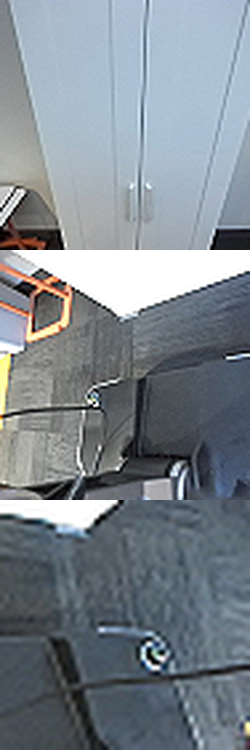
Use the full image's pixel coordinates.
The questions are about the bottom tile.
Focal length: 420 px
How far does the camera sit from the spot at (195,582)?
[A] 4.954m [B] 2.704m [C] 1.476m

C

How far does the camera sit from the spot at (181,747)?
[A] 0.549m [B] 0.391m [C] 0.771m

C

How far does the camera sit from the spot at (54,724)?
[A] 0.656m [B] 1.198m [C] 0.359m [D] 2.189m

A

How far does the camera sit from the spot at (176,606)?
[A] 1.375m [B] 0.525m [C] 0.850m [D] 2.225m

A

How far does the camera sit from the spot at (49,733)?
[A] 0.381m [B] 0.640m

B

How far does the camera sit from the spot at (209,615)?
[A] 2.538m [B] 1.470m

B

